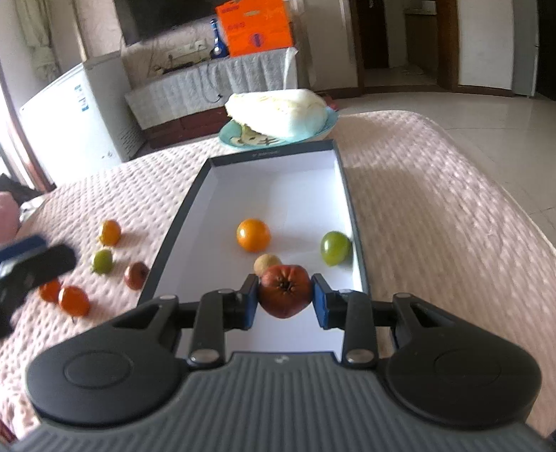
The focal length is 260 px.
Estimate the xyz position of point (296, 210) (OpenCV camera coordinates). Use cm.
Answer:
(2.0, -1.8, 29.3)

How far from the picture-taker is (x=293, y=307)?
122 millimetres

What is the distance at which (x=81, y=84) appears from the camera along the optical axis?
3.894 feet

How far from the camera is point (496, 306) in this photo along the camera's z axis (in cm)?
15.7

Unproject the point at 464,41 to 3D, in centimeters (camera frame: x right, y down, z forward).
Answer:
(166.9, -163.8, 146.2)

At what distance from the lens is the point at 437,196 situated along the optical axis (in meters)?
0.27

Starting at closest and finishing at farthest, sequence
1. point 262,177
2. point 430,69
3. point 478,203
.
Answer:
point 478,203 → point 262,177 → point 430,69

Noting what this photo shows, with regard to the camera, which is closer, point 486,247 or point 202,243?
point 486,247

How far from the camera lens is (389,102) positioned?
6.031ft

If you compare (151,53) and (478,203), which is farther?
(151,53)

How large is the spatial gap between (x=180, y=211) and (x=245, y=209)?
3.08 inches

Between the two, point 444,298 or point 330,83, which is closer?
point 444,298

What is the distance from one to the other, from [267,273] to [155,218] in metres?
0.27

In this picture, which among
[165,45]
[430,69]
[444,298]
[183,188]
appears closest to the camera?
[444,298]

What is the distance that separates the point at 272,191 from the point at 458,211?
223 mm

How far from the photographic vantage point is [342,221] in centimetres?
26.7

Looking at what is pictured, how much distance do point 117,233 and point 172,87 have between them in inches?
62.86

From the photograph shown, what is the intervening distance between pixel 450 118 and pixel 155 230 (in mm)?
2014

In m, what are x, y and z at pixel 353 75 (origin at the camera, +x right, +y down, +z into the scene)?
(0.606, -1.204, 1.813)

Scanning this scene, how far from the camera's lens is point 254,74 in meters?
1.47

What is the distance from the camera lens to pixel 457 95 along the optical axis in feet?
6.05

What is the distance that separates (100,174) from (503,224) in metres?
0.75

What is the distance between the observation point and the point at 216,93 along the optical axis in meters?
1.54
